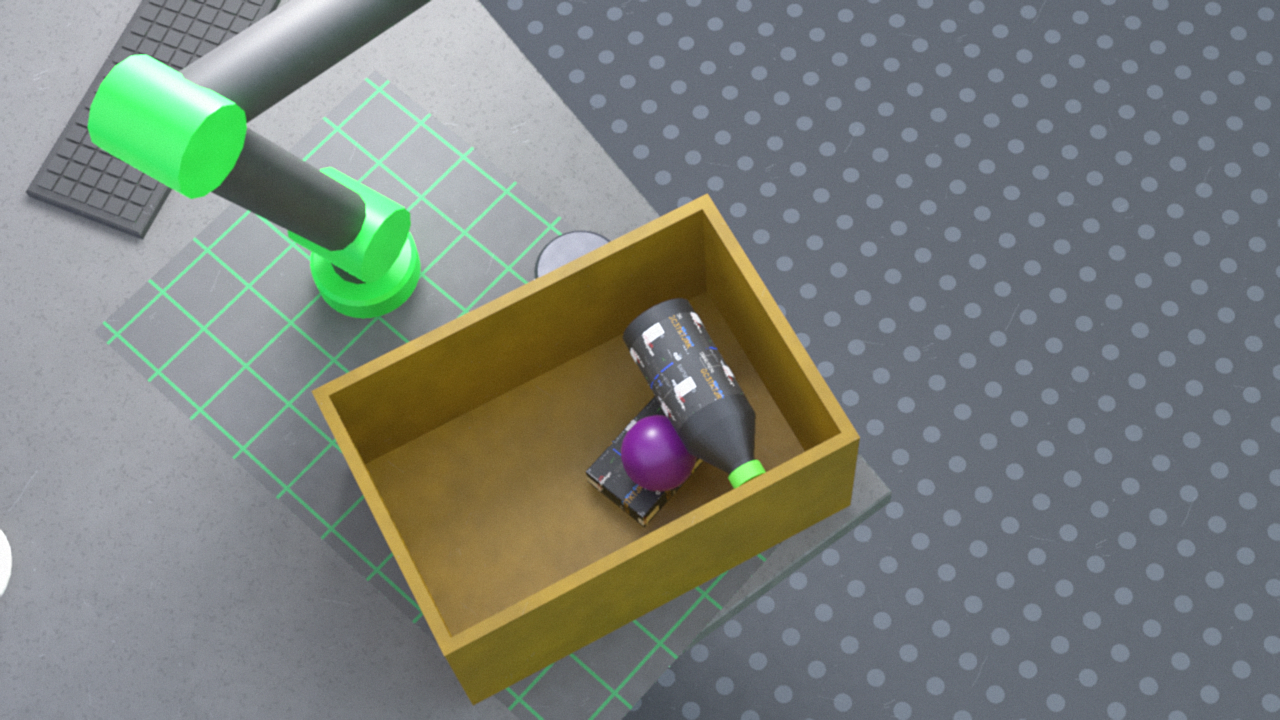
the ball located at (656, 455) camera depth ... 1.68 meters
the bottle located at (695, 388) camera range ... 1.65 meters
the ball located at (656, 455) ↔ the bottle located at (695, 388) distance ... 0.07 meters
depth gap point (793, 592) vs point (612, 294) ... 0.82 meters
